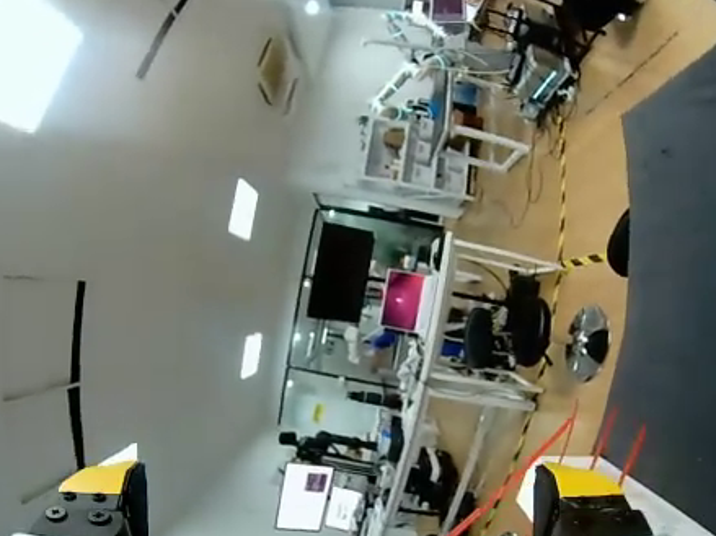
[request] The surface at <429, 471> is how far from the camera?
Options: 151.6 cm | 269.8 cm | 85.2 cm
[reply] 269.8 cm
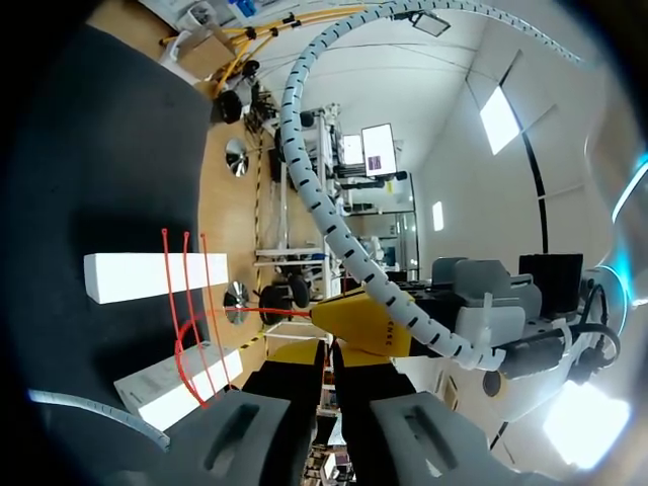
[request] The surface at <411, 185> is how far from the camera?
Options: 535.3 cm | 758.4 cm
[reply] 535.3 cm
